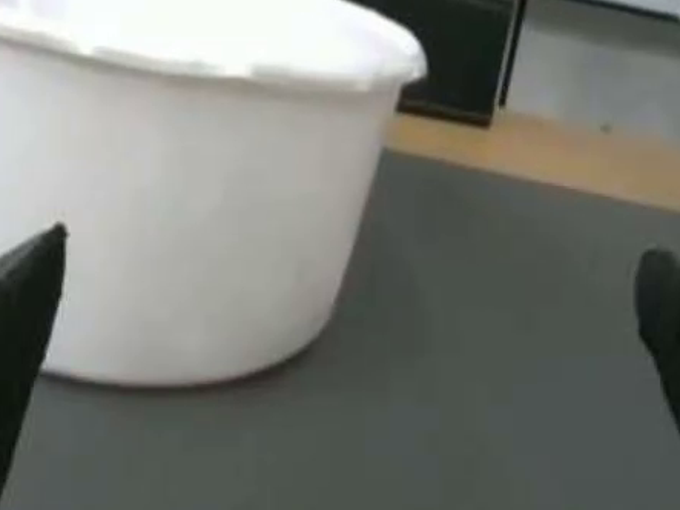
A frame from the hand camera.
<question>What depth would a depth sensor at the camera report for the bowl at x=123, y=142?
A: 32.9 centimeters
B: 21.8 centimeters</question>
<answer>B</answer>
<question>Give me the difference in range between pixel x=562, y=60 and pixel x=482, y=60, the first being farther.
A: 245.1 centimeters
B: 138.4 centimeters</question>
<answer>A</answer>
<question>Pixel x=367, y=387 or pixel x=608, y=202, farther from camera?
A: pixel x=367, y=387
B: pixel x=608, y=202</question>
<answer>B</answer>
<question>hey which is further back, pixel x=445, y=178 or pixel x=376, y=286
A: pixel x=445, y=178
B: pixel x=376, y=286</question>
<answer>A</answer>
